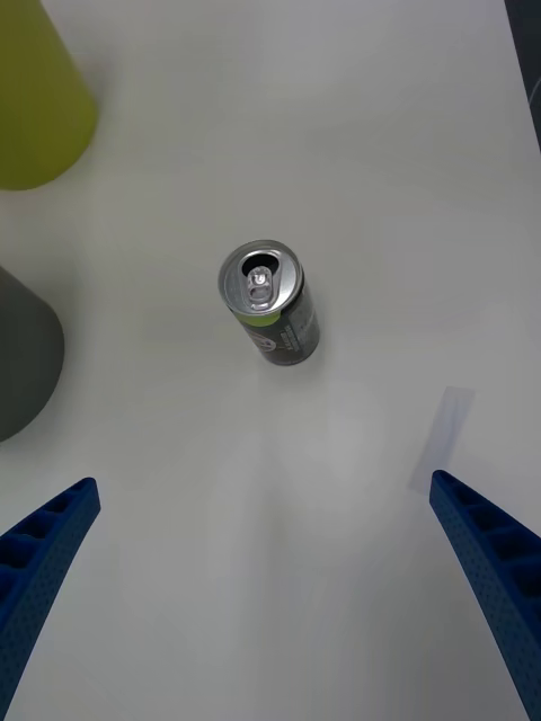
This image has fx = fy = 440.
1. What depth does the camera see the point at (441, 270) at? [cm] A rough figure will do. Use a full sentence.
The estimated depth of the point at (441, 270) from the camera is 36 centimetres.
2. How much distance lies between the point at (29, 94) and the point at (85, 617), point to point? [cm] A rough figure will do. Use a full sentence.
The straight-line distance between the point at (29, 94) and the point at (85, 617) is 45 centimetres.
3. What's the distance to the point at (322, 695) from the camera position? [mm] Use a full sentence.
Measured from the camera, the point at (322, 695) is 286 millimetres away.
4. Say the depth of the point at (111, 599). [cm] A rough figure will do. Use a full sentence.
The distance from the camera to the point at (111, 599) is 33 centimetres.
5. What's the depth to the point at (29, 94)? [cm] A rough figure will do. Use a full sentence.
The estimated depth of the point at (29, 94) from the camera is 40 centimetres.
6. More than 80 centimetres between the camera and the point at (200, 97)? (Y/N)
N.
